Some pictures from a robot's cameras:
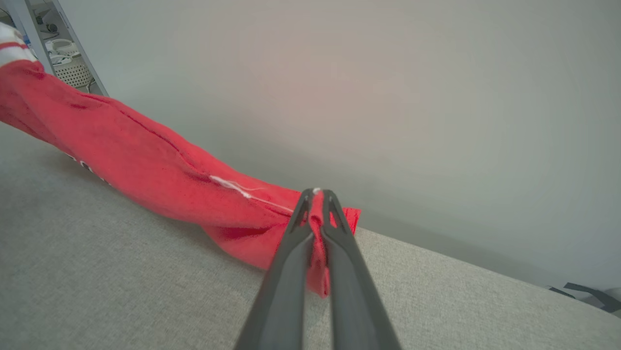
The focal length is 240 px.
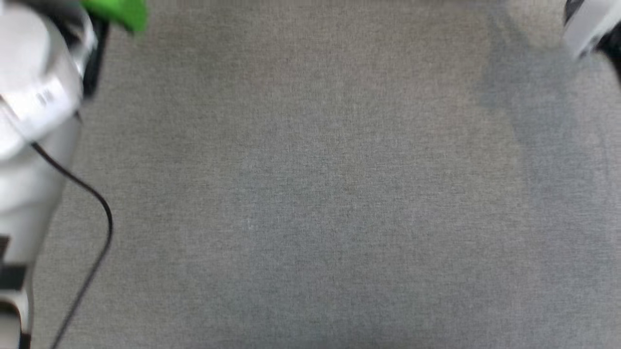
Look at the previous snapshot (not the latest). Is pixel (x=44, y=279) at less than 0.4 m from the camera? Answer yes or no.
yes
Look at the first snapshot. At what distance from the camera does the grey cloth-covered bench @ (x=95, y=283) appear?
0.191 m
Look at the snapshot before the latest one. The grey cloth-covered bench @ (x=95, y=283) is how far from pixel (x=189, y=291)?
0.079 m
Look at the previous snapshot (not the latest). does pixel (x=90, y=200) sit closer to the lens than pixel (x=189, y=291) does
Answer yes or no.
no
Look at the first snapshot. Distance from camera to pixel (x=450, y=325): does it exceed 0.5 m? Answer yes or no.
no
